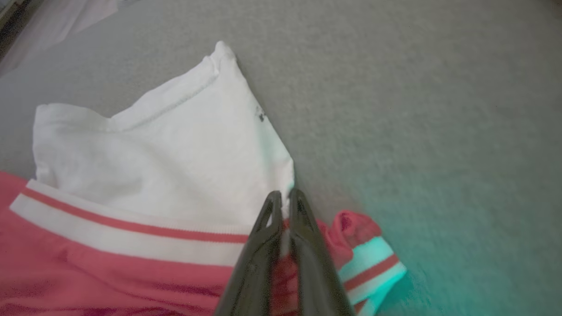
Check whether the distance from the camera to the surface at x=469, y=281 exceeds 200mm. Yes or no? No.
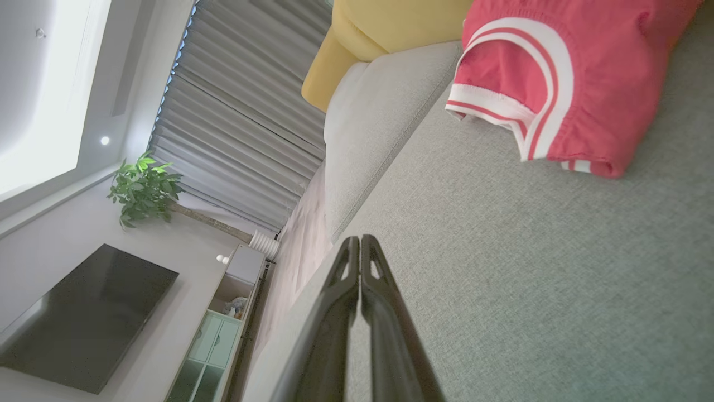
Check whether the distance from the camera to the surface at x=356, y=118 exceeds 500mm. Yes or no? Yes.
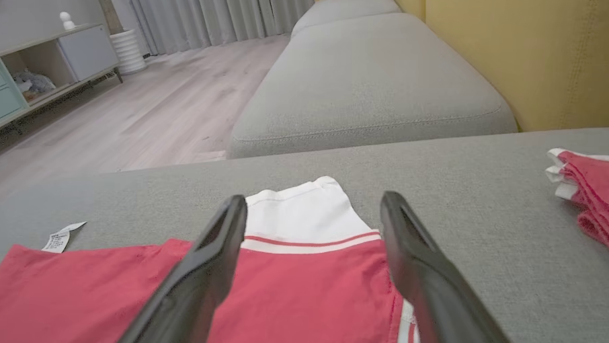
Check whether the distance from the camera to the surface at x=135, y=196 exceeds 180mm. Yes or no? Yes.
